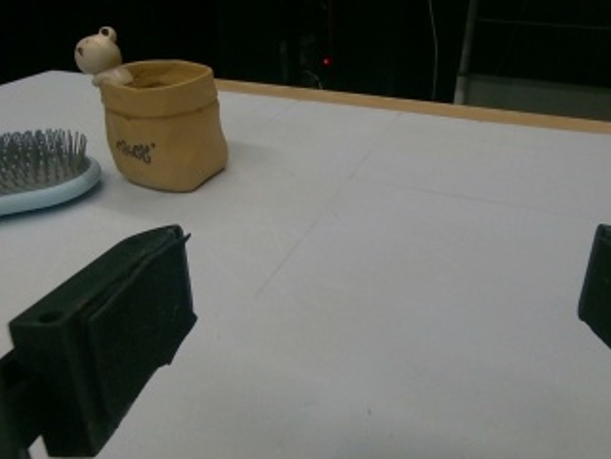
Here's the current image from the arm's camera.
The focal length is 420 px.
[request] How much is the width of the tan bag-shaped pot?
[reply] Around 7.9 cm
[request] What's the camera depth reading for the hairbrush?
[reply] Around 28.1 cm
